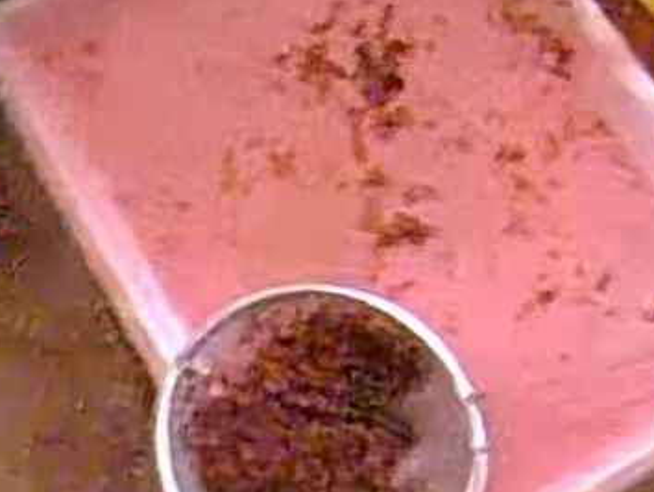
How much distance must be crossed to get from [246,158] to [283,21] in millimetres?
76

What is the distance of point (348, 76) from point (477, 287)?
5.21 inches

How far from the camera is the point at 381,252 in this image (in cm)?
64.5

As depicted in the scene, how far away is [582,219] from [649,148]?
0.047 m

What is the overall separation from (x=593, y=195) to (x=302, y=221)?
0.146m

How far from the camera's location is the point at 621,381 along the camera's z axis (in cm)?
59.8

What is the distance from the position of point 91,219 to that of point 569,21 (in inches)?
10.21

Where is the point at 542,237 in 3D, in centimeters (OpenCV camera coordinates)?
(10.5, -0.4, 63.3)

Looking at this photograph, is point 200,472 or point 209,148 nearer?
point 200,472

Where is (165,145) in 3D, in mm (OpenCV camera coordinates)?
(-82, -51, 672)

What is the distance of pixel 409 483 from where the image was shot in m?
0.592

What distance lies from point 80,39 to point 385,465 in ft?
0.884

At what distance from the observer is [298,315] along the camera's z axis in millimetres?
614

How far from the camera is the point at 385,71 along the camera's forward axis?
0.673 meters

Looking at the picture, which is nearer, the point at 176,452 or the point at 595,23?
the point at 176,452

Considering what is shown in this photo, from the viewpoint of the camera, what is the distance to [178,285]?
641 mm

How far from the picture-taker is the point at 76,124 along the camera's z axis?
2.199 ft

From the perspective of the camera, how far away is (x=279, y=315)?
0.612 metres

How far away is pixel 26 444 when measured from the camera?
0.654 meters

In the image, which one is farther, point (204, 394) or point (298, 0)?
point (298, 0)

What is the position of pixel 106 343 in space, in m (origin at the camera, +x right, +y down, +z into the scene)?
(-0.108, 0.047, 0.645)
